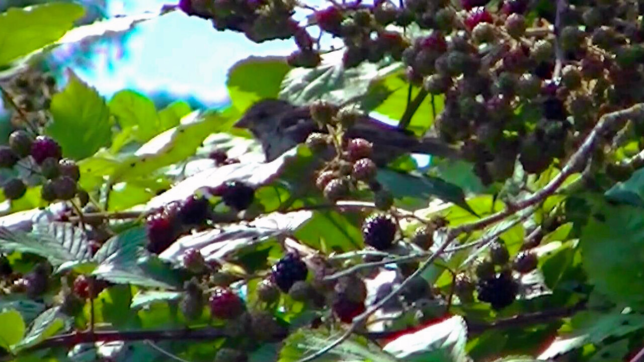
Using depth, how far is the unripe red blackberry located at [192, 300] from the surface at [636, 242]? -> 21.9 centimetres.
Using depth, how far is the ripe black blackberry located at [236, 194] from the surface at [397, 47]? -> 11.6 centimetres.
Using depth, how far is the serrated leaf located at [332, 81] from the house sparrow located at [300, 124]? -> 3.1 centimetres.
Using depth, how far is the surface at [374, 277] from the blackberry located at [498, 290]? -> 7.6 centimetres.
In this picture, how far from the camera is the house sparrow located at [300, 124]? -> 105.4 centimetres.
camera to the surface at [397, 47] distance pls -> 100.5 centimetres.
